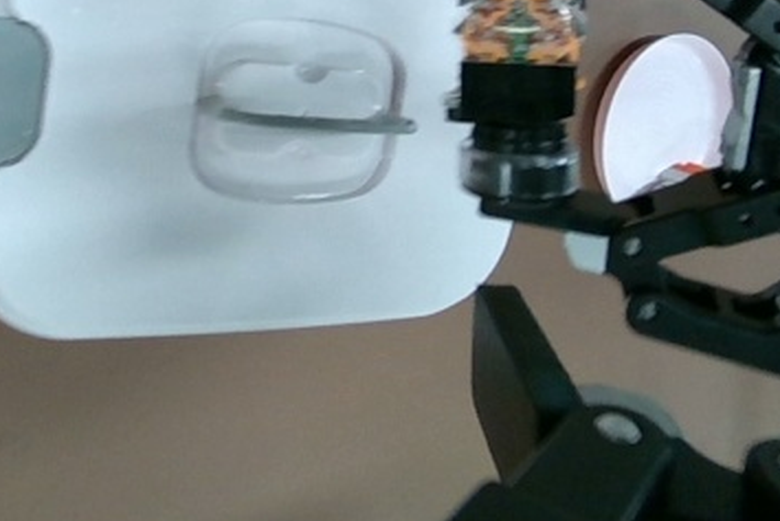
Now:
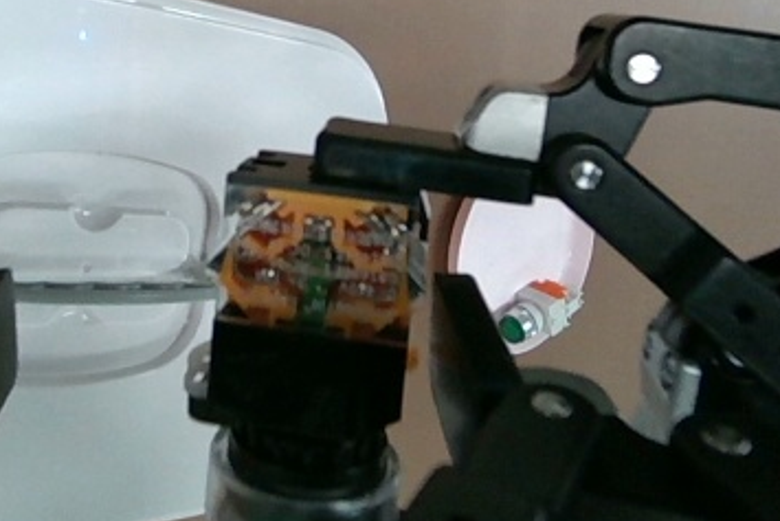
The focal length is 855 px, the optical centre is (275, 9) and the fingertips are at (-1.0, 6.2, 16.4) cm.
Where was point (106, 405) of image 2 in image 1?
[319, 224]
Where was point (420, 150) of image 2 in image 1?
out of view
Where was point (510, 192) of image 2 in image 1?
out of view
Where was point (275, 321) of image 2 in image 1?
[497, 59]
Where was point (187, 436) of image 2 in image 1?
[380, 253]
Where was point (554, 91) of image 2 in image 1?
out of view
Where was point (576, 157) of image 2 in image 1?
out of view
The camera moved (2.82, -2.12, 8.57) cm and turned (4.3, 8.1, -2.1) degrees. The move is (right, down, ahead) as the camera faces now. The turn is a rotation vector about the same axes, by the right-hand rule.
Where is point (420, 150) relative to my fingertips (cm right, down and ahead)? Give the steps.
Same point in image 1: out of view, so can't triangulate
Estimated depth ≈ 15.6 cm
Right of the camera = (x - centre x) × depth / focal length = (420 - 275) × 15.6 / 855 = 2.6 cm
Down from the camera = (y - centre y) × depth / focal length = (150 - 9) × 15.6 / 855 = 2.6 cm
Offset = (right, down, depth) - fingertips = (2.6, 2.6, 15.6) - (-1.0, 6.2, 16.4) = (3.6, -3.6, -0.8) cm
If I closed now, would that point be between the fingertips? no
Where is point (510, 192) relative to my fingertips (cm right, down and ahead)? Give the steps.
Same point in image 1: out of view, so can't triangulate
Estimated depth ≈ 15.9 cm
Right of the camera = (x - centre x) × depth / focal length = (510 - 275) × 15.9 / 855 = 4.4 cm
Down from the camera = (y - centre y) × depth / focal length = (192 - 9) × 15.9 / 855 = 3.4 cm
Offset = (right, down, depth) - fingertips = (4.4, 3.4, 15.9) - (-1.0, 6.2, 16.4) = (5.4, -2.8, -0.5) cm
If I closed now, would that point be between the fingertips? no
